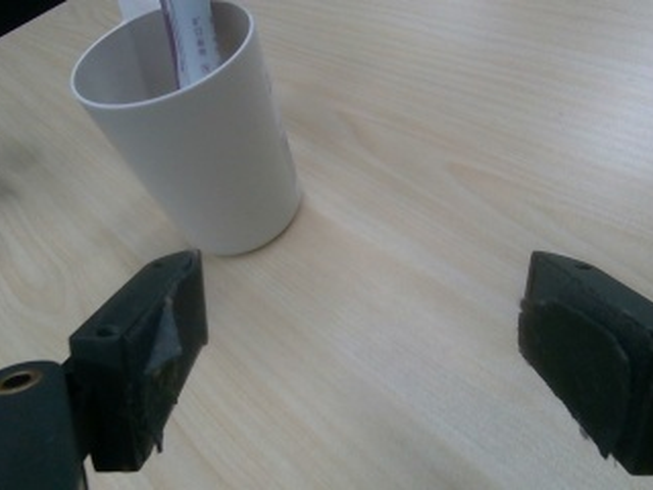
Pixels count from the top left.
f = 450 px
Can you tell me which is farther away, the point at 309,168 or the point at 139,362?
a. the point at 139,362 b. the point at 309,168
b

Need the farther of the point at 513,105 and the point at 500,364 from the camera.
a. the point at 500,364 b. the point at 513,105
b

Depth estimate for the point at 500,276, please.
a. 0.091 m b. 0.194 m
b

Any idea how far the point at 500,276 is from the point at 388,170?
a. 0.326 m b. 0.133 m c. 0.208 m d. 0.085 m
d

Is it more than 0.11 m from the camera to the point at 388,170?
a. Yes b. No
a

